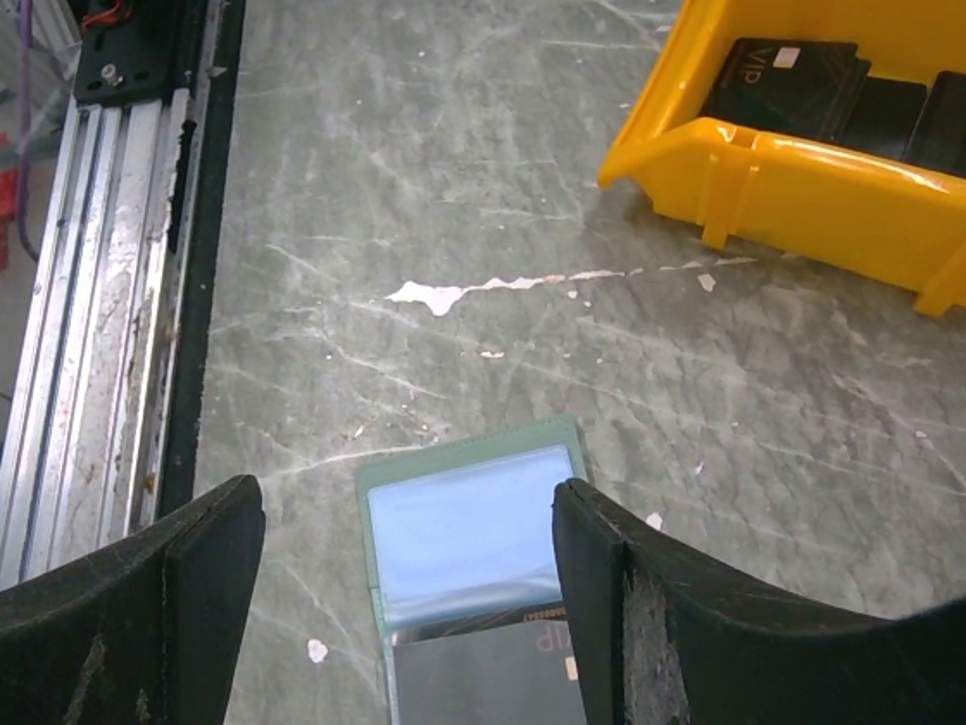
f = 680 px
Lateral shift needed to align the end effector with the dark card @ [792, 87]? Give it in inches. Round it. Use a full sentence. Centering the tool tip on the dark card @ [792, 87] calls for a sideways translation of 7in to the right.
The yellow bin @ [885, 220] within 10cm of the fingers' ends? no
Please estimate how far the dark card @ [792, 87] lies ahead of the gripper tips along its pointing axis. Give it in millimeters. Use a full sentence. Only counting the approach direction, the dark card @ [792, 87] is forward of the fingertip plane by 226mm.
